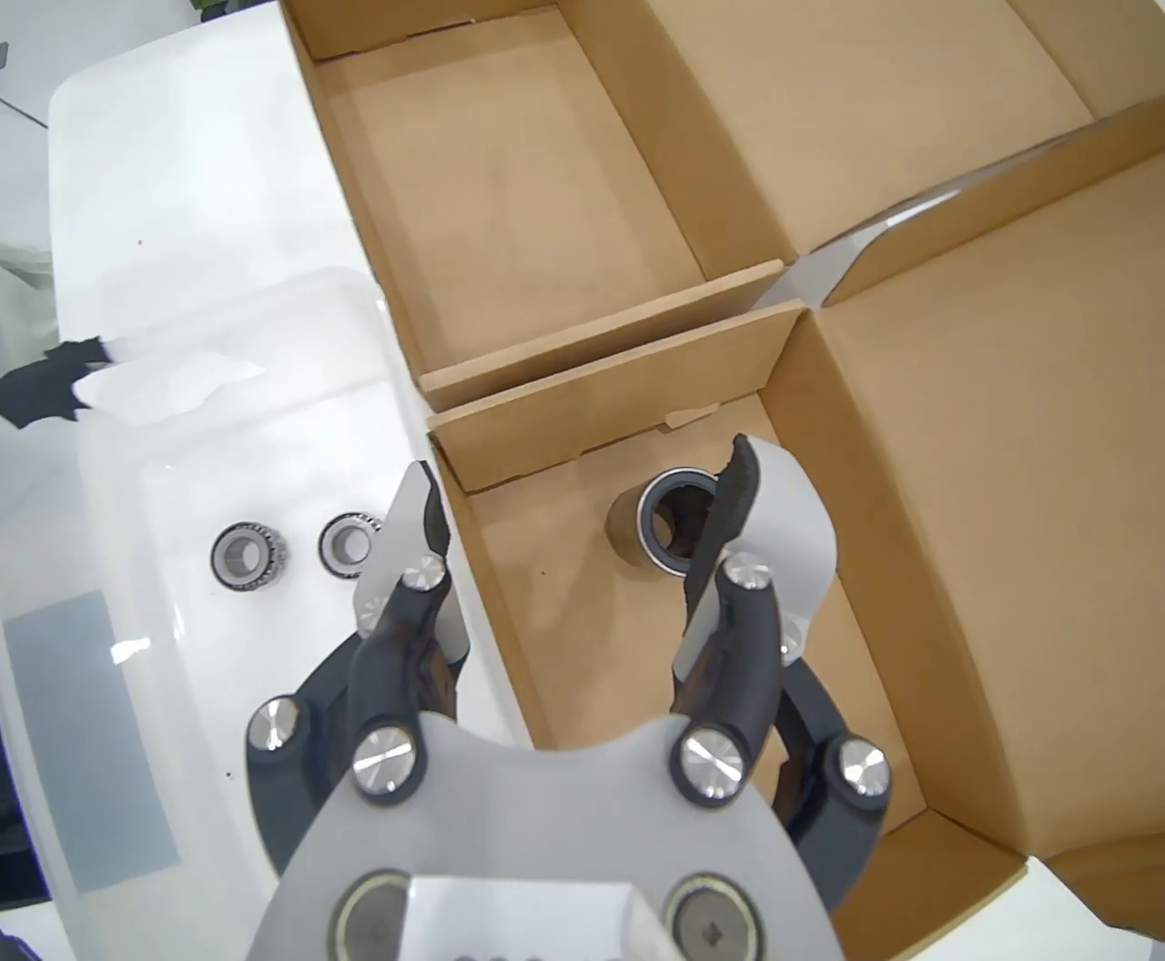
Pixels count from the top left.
Q: Which way should the gripper drift, right or left, to bump into the bearings?
A: left
Q: Of two statements, 'the bearings is left of the centre' and 'the bearings is right of the centre', which is false, the second or the first?
A: the second
